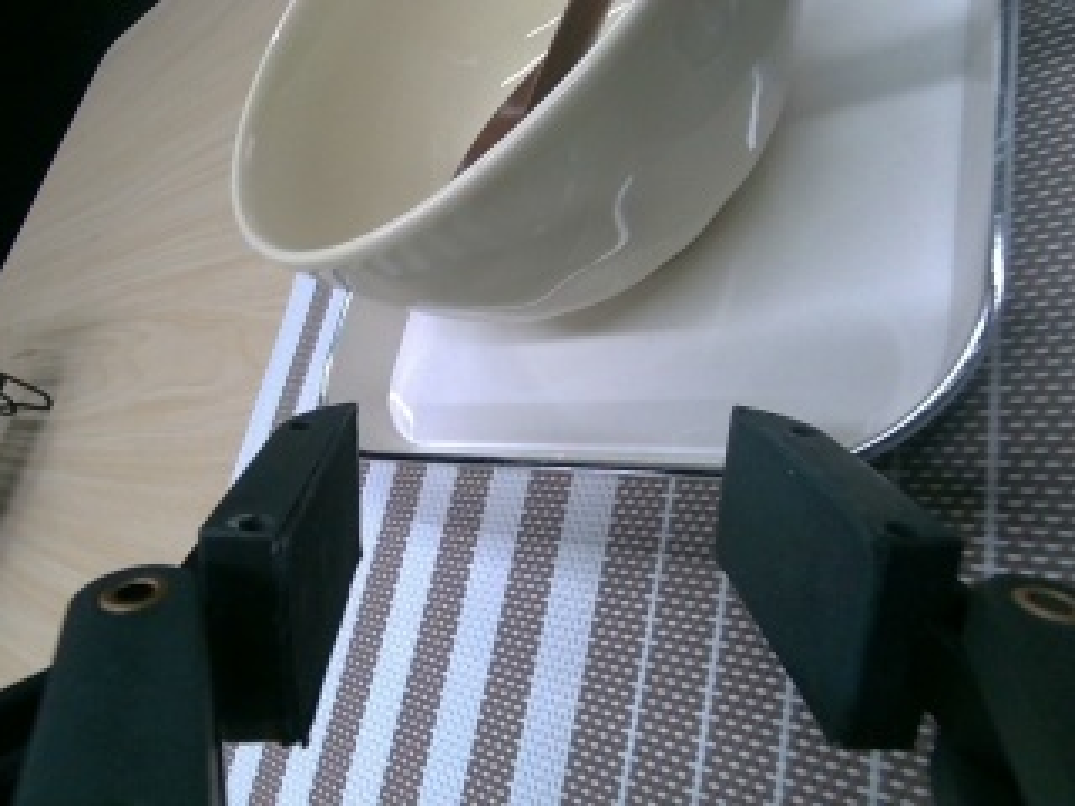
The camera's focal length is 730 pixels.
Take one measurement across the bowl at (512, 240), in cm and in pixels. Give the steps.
Physical span ≈ 10.8 cm
Edges: (236, 161), (754, 161)
Span in the image = 754 - 236 = 518 px
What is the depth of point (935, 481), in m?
0.11
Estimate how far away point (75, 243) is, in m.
0.51
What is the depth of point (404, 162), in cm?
18.8
